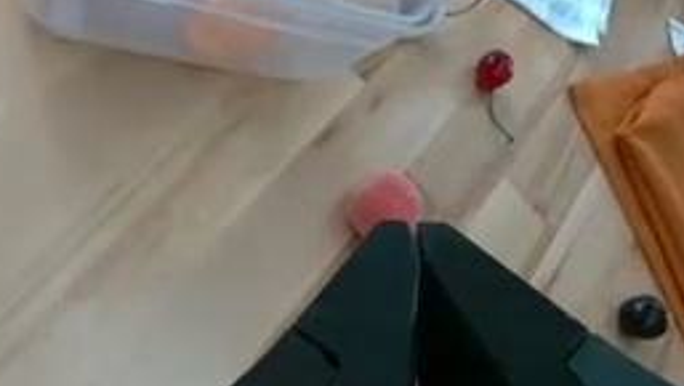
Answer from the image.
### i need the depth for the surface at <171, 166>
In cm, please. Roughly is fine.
roughly 36 centimetres

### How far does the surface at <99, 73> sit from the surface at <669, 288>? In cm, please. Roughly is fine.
roughly 34 centimetres

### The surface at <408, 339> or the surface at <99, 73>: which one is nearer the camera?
the surface at <408, 339>

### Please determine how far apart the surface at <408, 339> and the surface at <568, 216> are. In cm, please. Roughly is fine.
roughly 43 centimetres

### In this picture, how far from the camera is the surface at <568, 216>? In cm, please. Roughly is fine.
roughly 48 centimetres

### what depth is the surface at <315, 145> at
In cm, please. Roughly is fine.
roughly 41 centimetres

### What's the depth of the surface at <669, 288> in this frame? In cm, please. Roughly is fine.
roughly 51 centimetres

